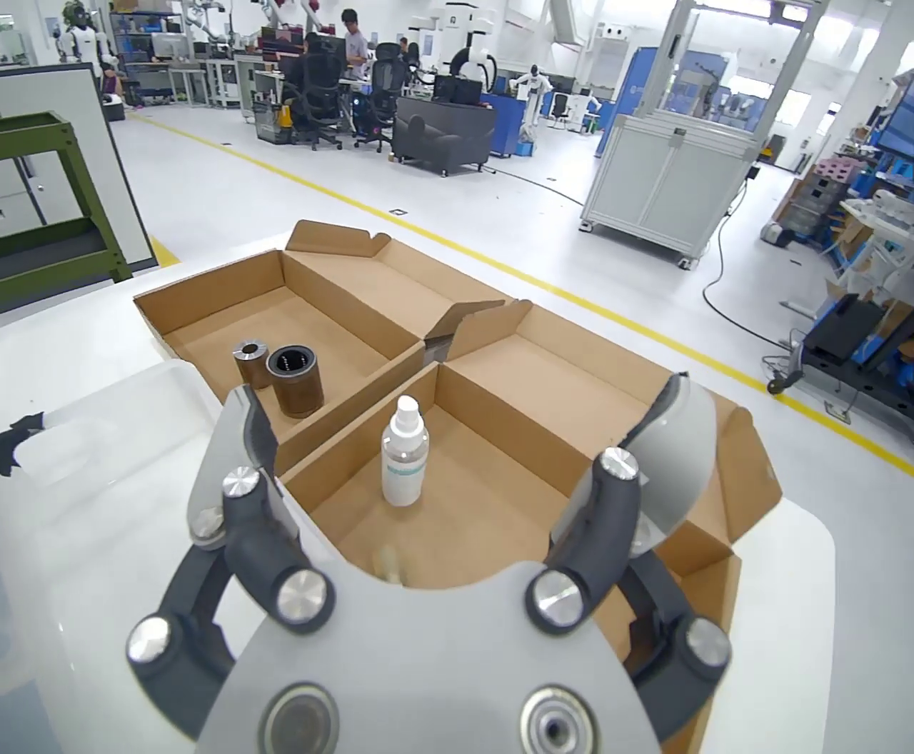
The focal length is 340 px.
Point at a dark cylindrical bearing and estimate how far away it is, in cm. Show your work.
Position in the image: (293, 365)
Edges: (273, 388), (319, 373)
Size in pixels = √((319 − 273)² + (388 − 373)²) = 48 px
True size ≈ 4.9 cm
Depth = focal length × true size / size in pixels = 340 × 4.9 / 48 = 34.7 cm
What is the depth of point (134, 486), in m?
0.318
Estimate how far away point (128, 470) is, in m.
0.324
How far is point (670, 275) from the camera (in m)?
2.076
